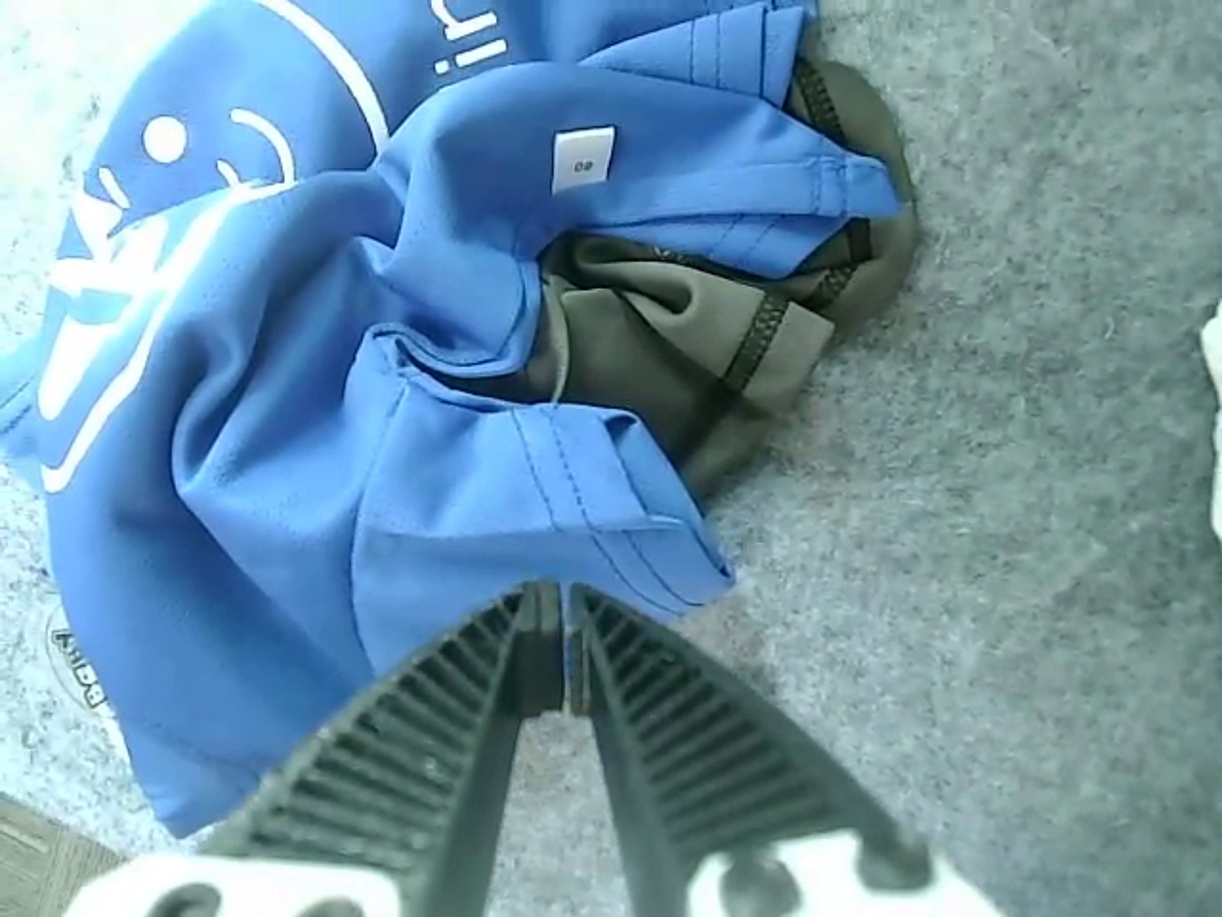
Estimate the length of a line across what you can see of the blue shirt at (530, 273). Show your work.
Real span ≈ 19.2 cm
Edge pixels: (42, 489), (829, 141)
Apparent span = sqrt((829 - 42)^2 + (489 - 141)^2) = 861 px
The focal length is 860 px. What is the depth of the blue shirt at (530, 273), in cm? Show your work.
Depth = focal length * real span / apparent span = 860 * 19.2 / 861 = 19.2 cm
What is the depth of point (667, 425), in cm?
21.8
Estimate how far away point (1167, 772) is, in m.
0.222
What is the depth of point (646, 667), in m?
0.110
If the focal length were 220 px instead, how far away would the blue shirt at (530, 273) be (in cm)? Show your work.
Depth = focal length * real span / apparent span = 220 * 19.2 / 861 = 4.9 cm
